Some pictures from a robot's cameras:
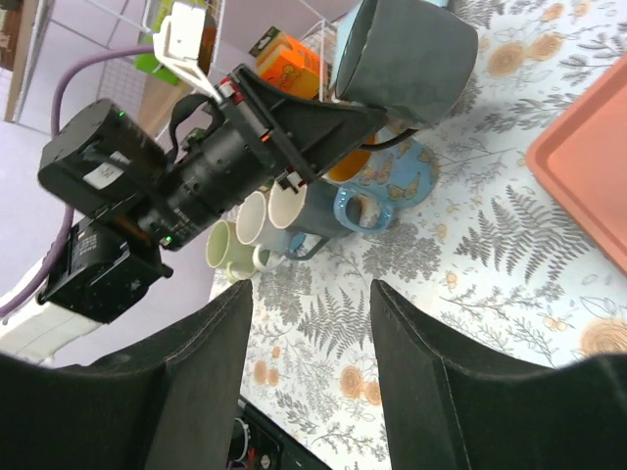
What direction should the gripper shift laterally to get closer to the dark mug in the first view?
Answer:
right
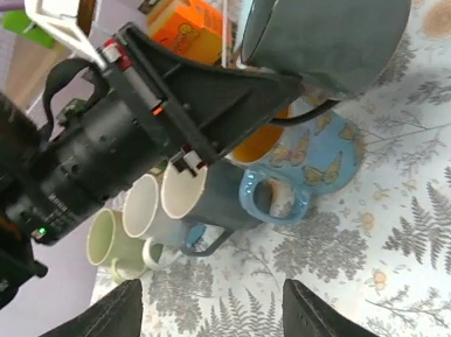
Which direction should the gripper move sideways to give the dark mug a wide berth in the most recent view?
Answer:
left
